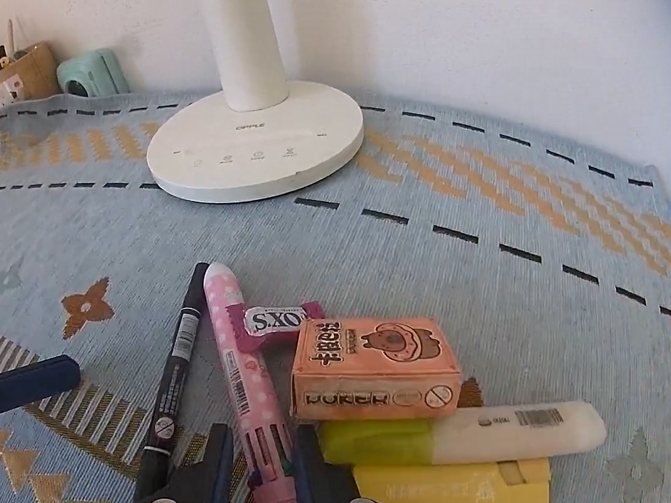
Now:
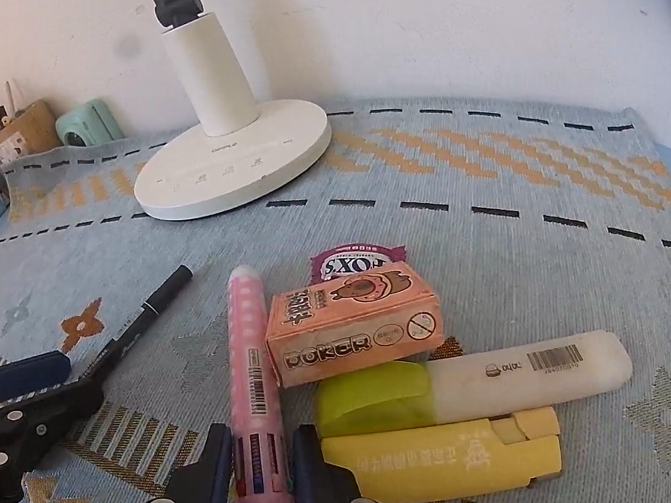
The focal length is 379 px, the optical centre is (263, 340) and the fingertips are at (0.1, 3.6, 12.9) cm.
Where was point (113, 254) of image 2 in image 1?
[119, 226]
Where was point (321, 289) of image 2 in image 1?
[352, 327]
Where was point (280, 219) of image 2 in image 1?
[311, 220]
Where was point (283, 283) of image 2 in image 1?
[313, 294]
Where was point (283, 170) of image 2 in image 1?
[317, 168]
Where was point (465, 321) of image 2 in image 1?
[486, 362]
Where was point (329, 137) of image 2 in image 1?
[362, 135]
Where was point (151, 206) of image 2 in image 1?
[168, 181]
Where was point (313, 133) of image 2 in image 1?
[349, 132]
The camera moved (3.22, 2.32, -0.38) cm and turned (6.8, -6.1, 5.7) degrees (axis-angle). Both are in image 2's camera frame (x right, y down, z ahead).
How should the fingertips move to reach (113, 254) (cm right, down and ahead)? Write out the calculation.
In image 1: (119, 226)
Lens distortion: large, but it mostly cancels out here
Corrected for the turn = (119, 226) rotated by (-6.8, 6.1, -5.7) degrees = (159, 288)
Parallax in x = 159 - 113 = 46 px
Pixels from centre = 159 - 263 = -104 px
Depth = (focal length * move right - pixels from centre * move ahead) / parallax = (379 * 3.22 - (-104) * (-0.38)) / 46 = (1220.38 - 39.52) / 46 = 1180.86 / 46 = 25.7 cm
Right of the camera: about -11.0 cm
Down from the camera: about -6.3 cm
From the fingertips = (right, down, depth) - fingertips = (-11.0, -6.3, 25.7) - (0.1, 3.6, 12.9) = (-11.1, -9.9, 12.8) cm
Would closing now pinch that exact spot? no
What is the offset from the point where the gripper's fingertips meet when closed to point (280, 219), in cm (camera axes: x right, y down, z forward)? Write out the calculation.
In image 1: (311, 220)
Lens distortion: small
Corrected for the turn = (311, 220) rotated by (-6.8, 6.1, -5.7) degrees = (341, 260)
Parallax in x = 341 - 280 = 61 px
Pixels from centre = 341 - 263 = 78 px
Depth = (focal length * move right - pixels from centre * move ahead) / parallax = (379 * 3.22 - 78 * (-0.38)) / 61 = (1220.38 - (-29.64)) / 61 = 1250.02 / 61 = 20.5 cm
Right of the camera: about 1.0 cm
Down from the camera: about -6.8 cm
From the fingertips = (right, down, depth) - fingertips = (1.0, -6.8, 20.5) - (0.1, 3.6, 12.9) = (0.9, -10.4, 7.6) cm
Would closing now pinch that exact spot? no
